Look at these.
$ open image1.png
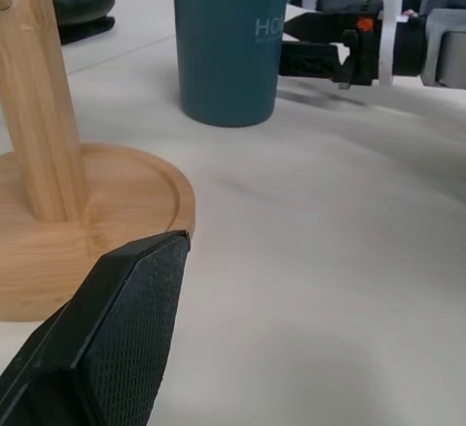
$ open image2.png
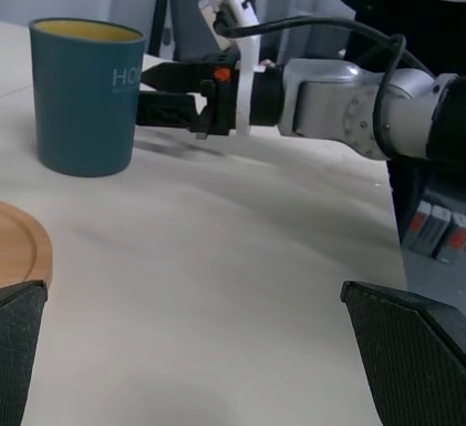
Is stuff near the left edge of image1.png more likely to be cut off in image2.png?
yes

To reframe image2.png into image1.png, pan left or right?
left

